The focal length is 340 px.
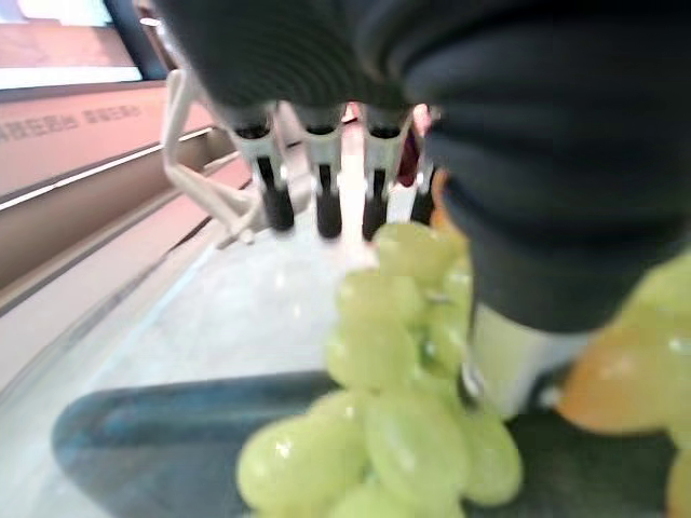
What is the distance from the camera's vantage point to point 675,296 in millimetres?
91

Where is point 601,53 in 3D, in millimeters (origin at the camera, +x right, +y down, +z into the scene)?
(26, -24, 36)

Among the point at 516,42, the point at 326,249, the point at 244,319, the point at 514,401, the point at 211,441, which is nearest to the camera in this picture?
the point at 516,42

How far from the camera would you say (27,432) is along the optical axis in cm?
19.8

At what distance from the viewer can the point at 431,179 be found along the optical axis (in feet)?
0.794

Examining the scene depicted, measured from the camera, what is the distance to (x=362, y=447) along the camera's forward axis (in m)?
0.086

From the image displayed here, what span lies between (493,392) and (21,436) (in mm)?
268

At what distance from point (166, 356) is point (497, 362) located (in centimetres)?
20.8

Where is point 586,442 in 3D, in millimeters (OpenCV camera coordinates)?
(70, 51, 102)

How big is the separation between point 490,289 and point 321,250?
215 millimetres

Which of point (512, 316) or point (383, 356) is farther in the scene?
point (383, 356)

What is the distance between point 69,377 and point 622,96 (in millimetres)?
311

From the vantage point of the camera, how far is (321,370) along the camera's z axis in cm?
16.3

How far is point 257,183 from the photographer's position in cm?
11.9

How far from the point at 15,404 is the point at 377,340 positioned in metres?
0.273

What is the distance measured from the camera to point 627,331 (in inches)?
3.69

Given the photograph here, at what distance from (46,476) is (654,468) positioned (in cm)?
25.5

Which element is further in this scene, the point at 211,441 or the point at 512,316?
the point at 211,441

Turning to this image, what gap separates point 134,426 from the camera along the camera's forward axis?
172mm

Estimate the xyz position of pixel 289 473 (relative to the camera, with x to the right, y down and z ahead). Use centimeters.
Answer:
(-1.6, 4.8, 8.2)

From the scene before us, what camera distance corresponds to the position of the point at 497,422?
0.099m

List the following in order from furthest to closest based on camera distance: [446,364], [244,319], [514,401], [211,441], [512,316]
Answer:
[244,319], [211,441], [446,364], [514,401], [512,316]

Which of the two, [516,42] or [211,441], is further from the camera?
[211,441]
